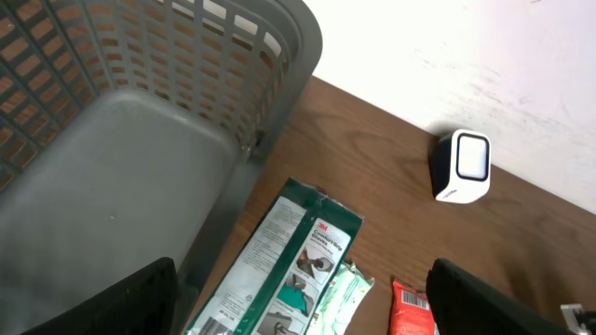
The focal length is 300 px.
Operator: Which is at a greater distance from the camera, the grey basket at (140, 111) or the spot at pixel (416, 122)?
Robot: The spot at pixel (416, 122).
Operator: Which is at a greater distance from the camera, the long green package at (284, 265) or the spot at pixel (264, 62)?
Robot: The long green package at (284, 265).
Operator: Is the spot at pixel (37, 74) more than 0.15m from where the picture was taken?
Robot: Yes.
